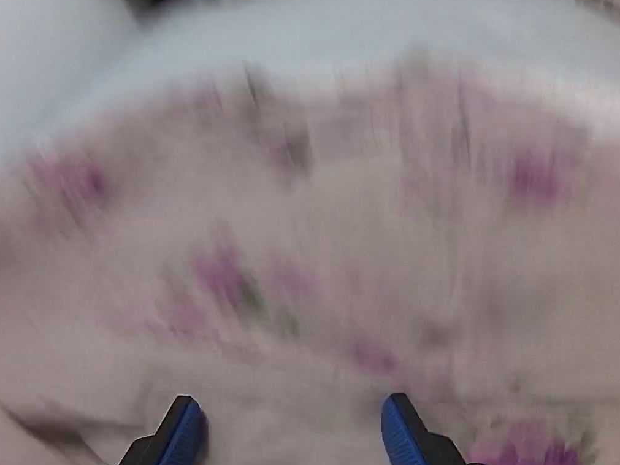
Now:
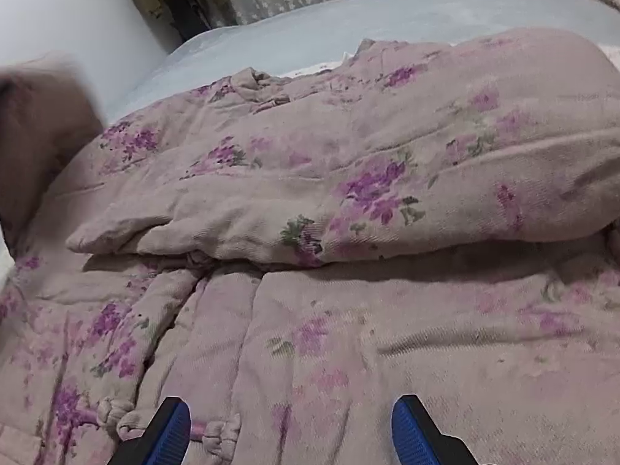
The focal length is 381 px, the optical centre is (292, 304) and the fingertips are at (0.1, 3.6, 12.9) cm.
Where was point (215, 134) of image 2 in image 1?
[199, 208]
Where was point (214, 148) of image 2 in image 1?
[201, 251]
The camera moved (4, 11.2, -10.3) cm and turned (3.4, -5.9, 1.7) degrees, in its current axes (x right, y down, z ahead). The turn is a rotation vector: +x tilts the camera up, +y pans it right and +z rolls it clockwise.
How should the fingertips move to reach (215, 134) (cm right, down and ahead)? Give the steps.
Match in image 1: (199, 208)
Lens distortion: too large to triangulate
Estimated depth ≈ 29.3 cm
Right of the camera ≈ -6.5 cm
Down from the camera ≈ -14.3 cm
Offset = (right, down, depth) - fingertips = (-6.5, -14.3, 29.3) - (0.1, 3.6, 12.9) = (-6.6, -17.9, 16.4) cm
Would the fingertips close on that exact spot? no
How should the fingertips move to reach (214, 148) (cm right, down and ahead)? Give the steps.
Match in image 1: (201, 251)
Lens distortion: too large to triangulate
Estimated depth ≈ 26.8 cm
Right of the camera ≈ -6.0 cm
Down from the camera ≈ -11.9 cm
Offset = (right, down, depth) - fingertips = (-6.0, -11.9, 26.8) - (0.1, 3.6, 12.9) = (-6.1, -15.5, 13.9) cm
Would the fingertips close on that exact spot? no
